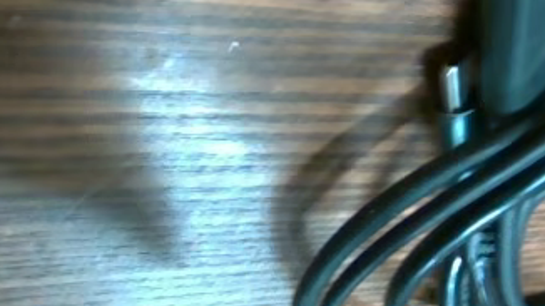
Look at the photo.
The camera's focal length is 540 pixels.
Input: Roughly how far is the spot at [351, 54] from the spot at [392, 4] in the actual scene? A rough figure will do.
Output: 0.01 meters
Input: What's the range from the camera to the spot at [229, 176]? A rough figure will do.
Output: 0.09 meters
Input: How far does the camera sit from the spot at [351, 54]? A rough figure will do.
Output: 0.08 meters
